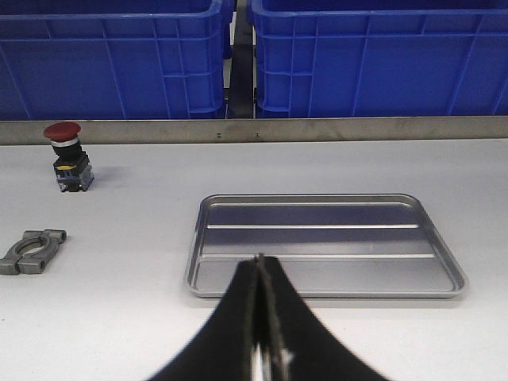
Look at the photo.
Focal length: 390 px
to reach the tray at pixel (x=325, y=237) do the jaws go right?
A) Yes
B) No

A) Yes

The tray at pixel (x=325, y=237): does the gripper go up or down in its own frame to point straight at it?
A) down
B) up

A) down

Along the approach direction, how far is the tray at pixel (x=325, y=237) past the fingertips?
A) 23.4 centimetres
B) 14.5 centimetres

A) 23.4 centimetres

